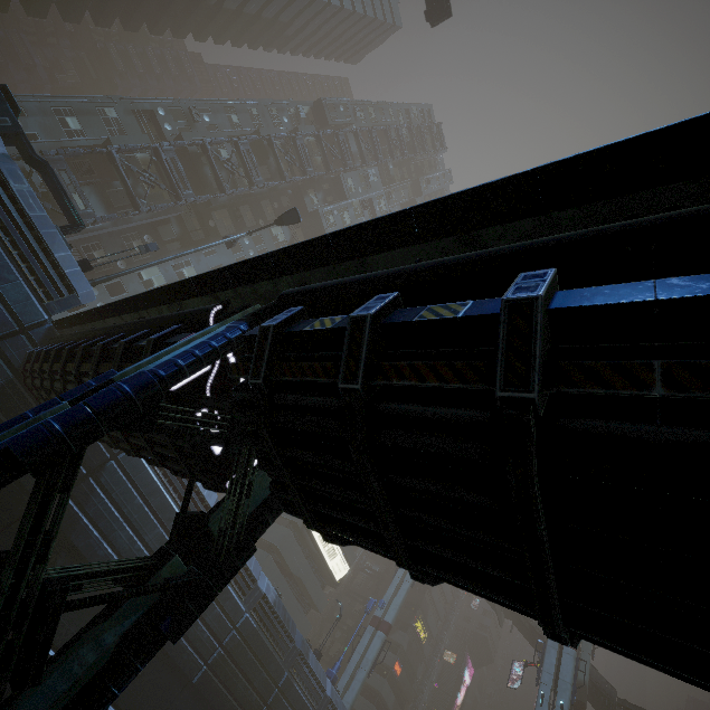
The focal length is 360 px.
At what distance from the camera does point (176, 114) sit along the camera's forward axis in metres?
31.9

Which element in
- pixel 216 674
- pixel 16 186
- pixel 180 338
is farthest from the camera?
pixel 216 674

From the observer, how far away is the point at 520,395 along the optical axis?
216 centimetres

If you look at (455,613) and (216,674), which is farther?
(455,613)

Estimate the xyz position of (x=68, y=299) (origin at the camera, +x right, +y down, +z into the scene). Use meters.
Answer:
(-11.59, -2.28, 14.53)

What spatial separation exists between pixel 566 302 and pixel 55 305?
17850mm

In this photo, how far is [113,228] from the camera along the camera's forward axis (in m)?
27.1

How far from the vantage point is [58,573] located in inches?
171

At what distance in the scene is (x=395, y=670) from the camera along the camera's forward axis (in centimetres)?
4881

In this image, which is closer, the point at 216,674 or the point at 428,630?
the point at 216,674

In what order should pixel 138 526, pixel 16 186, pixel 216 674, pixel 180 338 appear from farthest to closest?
pixel 216 674
pixel 138 526
pixel 16 186
pixel 180 338

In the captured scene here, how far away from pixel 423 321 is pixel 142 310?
8.54m

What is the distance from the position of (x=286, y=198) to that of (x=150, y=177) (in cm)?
1585

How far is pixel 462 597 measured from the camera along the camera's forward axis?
7293 centimetres

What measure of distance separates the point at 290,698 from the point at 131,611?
25728 millimetres

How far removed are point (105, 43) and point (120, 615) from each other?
7647 cm

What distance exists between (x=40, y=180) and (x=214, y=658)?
31.8m

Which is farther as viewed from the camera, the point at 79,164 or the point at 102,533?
the point at 79,164

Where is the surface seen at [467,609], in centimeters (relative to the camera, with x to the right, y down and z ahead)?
(2436, 5477, 7692)

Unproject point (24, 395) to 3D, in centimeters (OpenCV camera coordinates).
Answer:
(-1217, 147, 1320)

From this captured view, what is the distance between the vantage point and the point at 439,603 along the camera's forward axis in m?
59.4

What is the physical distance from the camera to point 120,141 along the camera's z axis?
27031 millimetres

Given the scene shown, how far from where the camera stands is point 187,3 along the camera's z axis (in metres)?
40.2
